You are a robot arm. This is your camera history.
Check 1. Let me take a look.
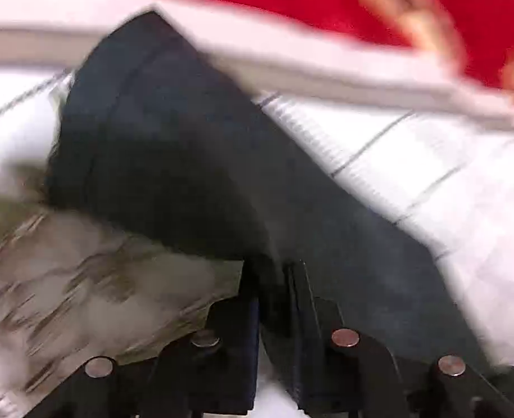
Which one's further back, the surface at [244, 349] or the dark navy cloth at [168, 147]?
dark navy cloth at [168, 147]
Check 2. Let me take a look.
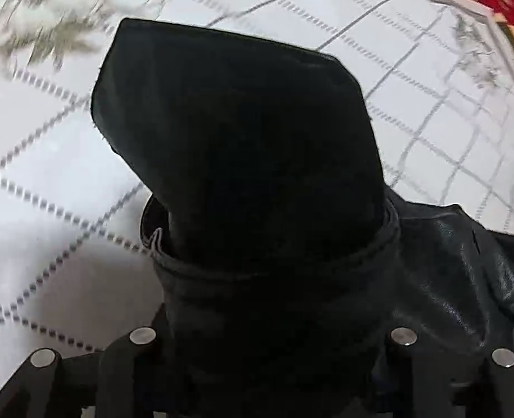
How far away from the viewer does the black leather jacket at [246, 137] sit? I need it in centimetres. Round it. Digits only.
6
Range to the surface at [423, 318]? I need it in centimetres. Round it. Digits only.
15
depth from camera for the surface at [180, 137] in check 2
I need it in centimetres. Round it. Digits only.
6
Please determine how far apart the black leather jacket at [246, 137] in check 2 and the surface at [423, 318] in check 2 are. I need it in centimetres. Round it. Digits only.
14
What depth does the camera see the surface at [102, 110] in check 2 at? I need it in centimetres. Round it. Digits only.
7
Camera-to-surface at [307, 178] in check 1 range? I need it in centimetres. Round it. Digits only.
15
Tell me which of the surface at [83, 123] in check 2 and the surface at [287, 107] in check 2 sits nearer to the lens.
surface at [287, 107] in check 2
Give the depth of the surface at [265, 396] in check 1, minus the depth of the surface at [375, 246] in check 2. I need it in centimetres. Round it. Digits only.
7
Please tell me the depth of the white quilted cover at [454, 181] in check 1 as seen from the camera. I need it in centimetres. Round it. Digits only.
23
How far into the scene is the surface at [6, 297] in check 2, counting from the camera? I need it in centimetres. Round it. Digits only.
16
